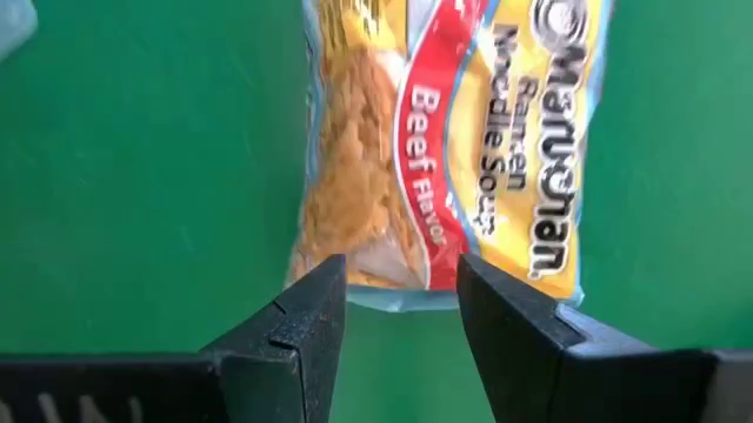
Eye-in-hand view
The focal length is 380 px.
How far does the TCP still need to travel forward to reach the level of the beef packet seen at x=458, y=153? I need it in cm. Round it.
Roughly 3 cm
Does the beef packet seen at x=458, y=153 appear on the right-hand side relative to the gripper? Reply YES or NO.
YES
